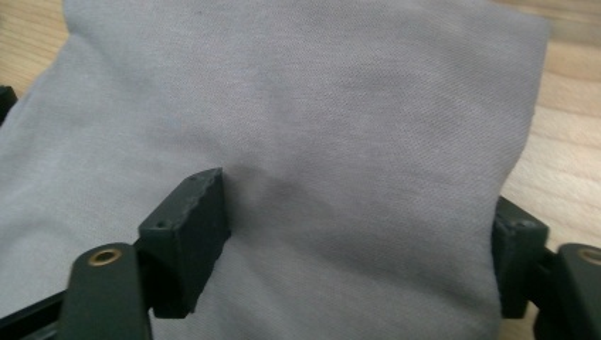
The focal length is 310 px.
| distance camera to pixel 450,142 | 7.5 centimeters. |
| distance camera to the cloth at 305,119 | 8.7 centimeters. |
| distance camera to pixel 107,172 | 11.4 centimeters. |
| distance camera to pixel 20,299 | 11.0 centimeters. |
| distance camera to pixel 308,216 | 8.6 centimeters. |
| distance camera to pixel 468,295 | 7.1 centimeters. |
